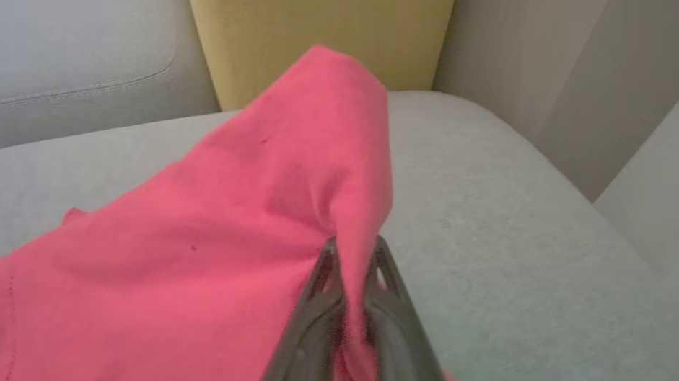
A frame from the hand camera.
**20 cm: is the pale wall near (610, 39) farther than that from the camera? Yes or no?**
Yes

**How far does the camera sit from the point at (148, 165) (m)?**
0.278 m

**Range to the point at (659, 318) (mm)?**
212 mm

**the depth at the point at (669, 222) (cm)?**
51.6 cm

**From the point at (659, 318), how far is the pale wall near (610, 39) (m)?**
0.268 m

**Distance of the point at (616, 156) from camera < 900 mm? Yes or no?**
Yes

